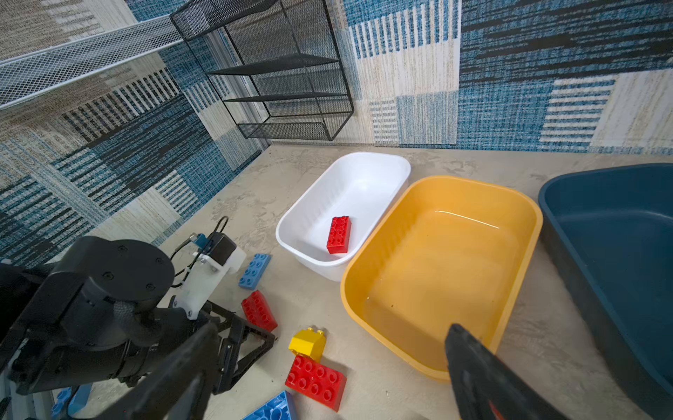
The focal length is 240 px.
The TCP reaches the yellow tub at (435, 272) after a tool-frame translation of 145 mm right, 135 mm down and 191 mm forward.
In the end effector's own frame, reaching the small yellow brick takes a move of 28 mm left, 179 mm down and 125 mm forward.
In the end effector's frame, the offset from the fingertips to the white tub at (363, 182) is 71 mm right, 98 mm down and 414 mm forward.
